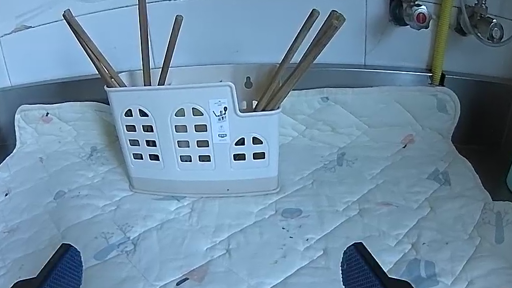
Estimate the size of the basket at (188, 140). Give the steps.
Real span ≈ 18.6 cm
Opposite edges: (120, 144), (278, 135)
Apparent span = √((278 - 120)² + (144 - 135)²) = 158 px
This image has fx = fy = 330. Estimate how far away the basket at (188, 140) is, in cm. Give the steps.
Distance from the camera = focal length × real span / apparent span = 330 × 18.6 / 158 = 38.8 cm
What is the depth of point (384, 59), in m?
0.434
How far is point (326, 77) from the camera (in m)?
0.446
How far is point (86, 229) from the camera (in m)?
0.357
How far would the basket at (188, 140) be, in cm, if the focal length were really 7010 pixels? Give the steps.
Distance from the camera = focal length × real span / apparent span = 7010 × 18.6 / 158 = 825.2 cm
